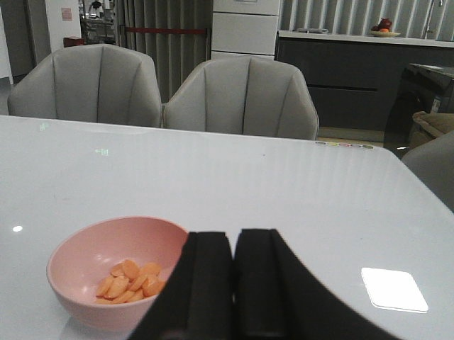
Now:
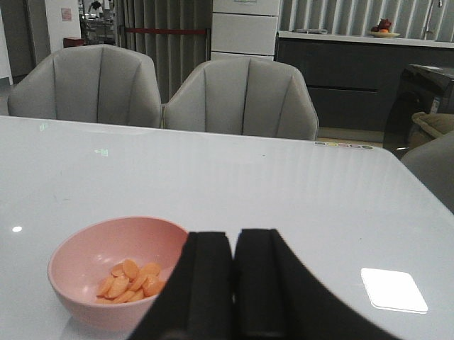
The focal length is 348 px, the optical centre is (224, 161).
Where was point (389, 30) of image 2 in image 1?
[389, 29]
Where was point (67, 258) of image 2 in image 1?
[66, 258]
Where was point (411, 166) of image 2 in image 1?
[412, 165]
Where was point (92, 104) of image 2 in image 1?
[92, 104]
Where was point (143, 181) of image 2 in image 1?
[143, 181]
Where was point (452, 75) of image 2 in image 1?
[452, 74]
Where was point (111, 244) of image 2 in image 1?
[111, 243]
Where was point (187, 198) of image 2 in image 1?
[187, 198]
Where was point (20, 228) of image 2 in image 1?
[20, 228]
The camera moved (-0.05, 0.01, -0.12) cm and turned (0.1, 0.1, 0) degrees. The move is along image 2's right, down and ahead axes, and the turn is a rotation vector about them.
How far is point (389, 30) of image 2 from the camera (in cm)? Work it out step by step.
Same point in image 1: (389, 29)
Lens distortion: small
Without the rotation = (389, 29) rotated by (-0.1, -0.1, 0) degrees = (388, 30)
Disparity in x = 388 - 389 = -1 px, too small to triangulate
Depth by eye ≈ 313.3 cm
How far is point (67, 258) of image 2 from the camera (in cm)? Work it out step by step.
Same point in image 1: (66, 258)
Lens distortion: small
Without the rotation = (66, 258) rotated by (-0.1, -0.1, 0) degrees = (65, 259)
Disparity in x = 65 - 67 = -2 px, too small to triangulate
Depth by eye ≈ 34.0 cm
